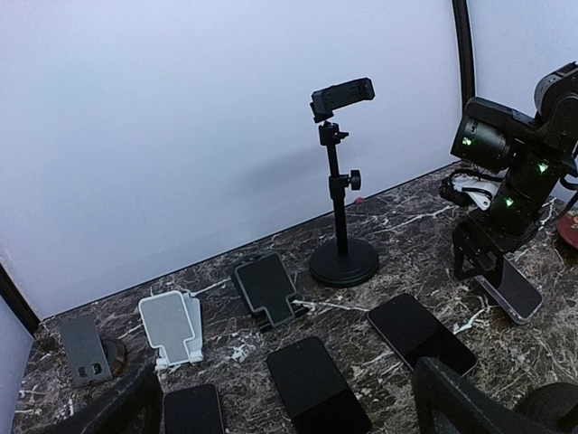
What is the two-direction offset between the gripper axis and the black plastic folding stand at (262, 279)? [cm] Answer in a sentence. You'd move 3.0 centimetres left and 15.6 centimetres down.
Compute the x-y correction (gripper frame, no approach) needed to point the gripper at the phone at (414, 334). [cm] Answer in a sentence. It's 15.5 centimetres right and 17.4 centimetres down.
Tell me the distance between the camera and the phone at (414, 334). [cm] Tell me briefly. 33.1 centimetres.
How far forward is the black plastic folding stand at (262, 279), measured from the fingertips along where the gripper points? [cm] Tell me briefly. Approx. 28.1 centimetres.
